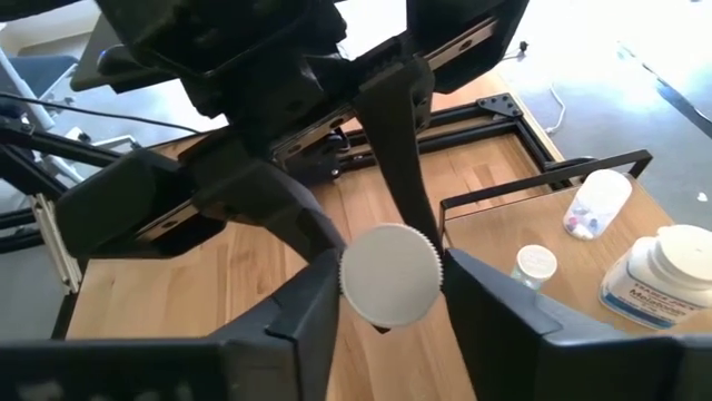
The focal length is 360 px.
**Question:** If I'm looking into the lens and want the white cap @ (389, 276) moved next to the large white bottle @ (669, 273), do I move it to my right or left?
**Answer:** Left.

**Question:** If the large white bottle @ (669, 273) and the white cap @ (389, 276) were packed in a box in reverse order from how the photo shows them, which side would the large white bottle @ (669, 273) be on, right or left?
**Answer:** Left.

